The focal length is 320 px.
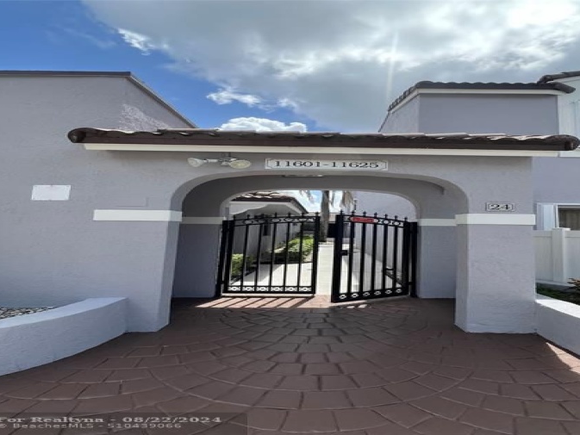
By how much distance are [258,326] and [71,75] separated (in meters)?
5.71

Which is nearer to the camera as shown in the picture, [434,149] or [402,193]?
[434,149]

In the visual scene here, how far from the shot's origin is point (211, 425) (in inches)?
110

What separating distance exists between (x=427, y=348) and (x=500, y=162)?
127 inches

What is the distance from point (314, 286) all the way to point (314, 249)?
1211 millimetres

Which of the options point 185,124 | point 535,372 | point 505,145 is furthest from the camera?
point 185,124

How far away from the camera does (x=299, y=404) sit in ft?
10.1

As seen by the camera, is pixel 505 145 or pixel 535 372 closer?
pixel 535 372

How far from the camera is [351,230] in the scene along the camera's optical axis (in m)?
8.58

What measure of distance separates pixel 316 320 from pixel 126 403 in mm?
3414

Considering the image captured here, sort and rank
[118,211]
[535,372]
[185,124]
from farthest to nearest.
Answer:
[185,124] > [118,211] > [535,372]

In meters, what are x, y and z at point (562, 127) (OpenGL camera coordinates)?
(7.76, 2.55, -8.28)

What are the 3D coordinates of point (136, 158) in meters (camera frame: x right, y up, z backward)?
(-2.48, 0.96, -5.47)

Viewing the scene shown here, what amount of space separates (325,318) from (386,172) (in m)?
2.97

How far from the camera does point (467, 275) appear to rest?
16.2 ft

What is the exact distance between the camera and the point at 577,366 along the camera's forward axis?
11.9ft

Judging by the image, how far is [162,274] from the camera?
5319 millimetres

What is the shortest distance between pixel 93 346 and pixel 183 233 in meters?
3.45

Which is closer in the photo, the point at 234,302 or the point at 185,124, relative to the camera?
the point at 234,302

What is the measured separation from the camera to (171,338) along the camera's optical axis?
5039mm

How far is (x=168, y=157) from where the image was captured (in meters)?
5.40

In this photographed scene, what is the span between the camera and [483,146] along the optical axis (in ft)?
15.2

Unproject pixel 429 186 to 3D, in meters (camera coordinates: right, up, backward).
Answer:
(3.49, 0.77, -7.54)
